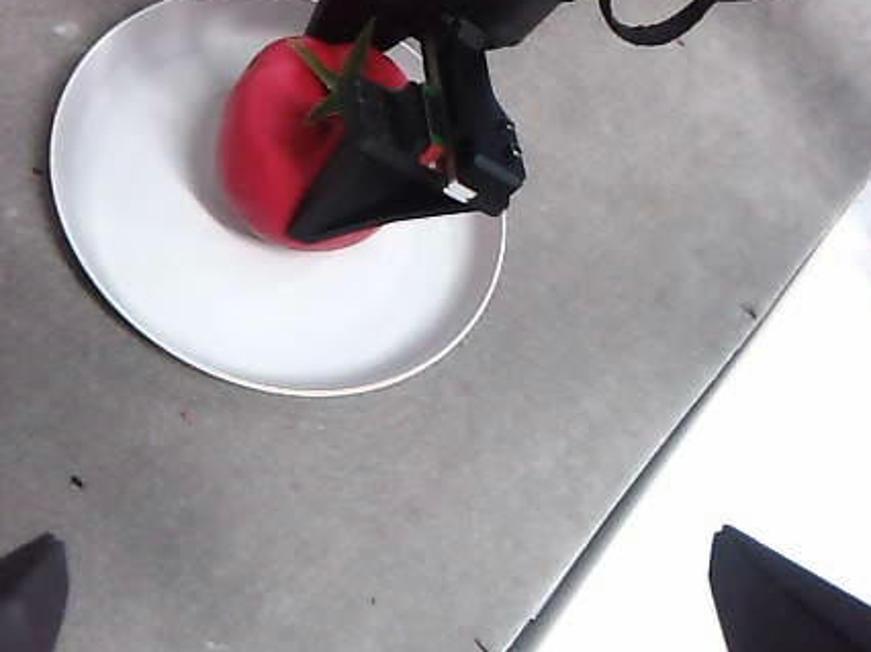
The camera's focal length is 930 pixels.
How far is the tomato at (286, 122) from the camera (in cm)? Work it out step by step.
True size ≈ 7.6 cm
Edges: (276, 42), (304, 249)
Apparent size = √((304 - 276)² + (249 - 42)²) = 209 px
Depth = focal length × true size / apparent size = 930 × 7.6 / 209 = 33.8 cm
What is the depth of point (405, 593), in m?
0.34
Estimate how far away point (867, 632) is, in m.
0.09
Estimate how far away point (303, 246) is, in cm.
36.7
